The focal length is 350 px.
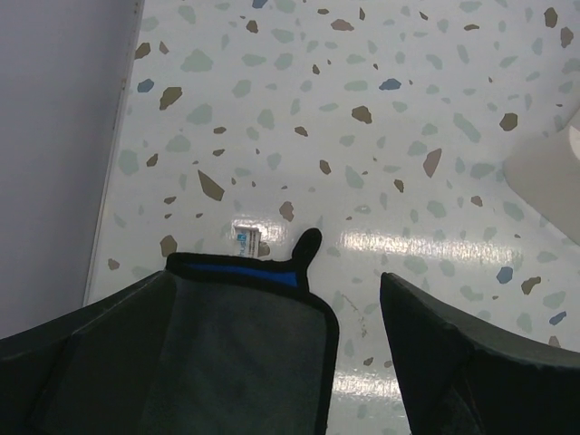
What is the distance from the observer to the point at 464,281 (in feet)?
0.956

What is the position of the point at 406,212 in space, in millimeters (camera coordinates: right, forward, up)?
(94, 300, 7)

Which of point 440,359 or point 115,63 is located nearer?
point 440,359

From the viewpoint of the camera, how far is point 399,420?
27.6 cm

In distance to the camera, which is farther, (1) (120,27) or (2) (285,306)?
(1) (120,27)

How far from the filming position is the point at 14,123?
0.237 metres

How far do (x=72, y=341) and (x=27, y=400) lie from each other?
0.048 ft

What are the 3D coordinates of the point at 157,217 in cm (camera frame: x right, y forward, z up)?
(-11.8, 29.9, 0.2)

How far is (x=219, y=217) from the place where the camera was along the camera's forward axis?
0.299 m

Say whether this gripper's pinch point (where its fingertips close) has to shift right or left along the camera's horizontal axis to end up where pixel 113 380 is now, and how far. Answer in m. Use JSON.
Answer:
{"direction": "left", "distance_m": 0.042}

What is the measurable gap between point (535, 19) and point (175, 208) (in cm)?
37.1

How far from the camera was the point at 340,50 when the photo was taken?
32.1cm

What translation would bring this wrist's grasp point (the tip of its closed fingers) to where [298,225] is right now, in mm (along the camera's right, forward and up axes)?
(10, 150, 20)

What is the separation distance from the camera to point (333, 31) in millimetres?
324

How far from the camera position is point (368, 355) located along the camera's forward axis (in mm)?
283

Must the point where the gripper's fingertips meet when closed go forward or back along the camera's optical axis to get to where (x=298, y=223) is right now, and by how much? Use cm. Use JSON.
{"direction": "forward", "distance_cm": 15.0}

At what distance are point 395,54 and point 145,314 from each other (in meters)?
0.307

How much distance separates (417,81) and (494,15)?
0.328 ft

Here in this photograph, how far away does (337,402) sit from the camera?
0.278 m

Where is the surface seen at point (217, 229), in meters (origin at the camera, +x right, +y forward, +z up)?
(-0.066, 0.298, -0.008)

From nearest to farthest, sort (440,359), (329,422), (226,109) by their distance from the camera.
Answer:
(440,359) < (329,422) < (226,109)

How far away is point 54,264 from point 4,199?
0.070 metres

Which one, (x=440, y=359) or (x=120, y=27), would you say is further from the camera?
(x=120, y=27)

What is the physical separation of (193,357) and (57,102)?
8.91 inches

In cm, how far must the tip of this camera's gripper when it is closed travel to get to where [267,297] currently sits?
14.0

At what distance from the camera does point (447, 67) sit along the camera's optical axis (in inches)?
12.53

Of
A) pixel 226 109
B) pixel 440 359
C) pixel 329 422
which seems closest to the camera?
pixel 440 359
